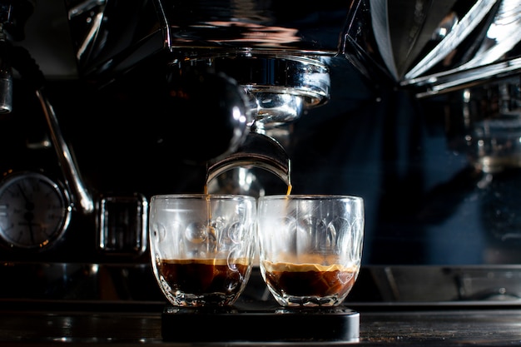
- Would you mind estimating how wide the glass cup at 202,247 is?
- The physical width of the glass cup at 202,247 comes out to 5.9 centimetres.
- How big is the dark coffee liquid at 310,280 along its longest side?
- In the real world, the longest dimension of the dark coffee liquid at 310,280 is about 4.9 centimetres.
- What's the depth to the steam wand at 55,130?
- From the viewpoint of this photo, the steam wand at 55,130 is 63.4 centimetres away.
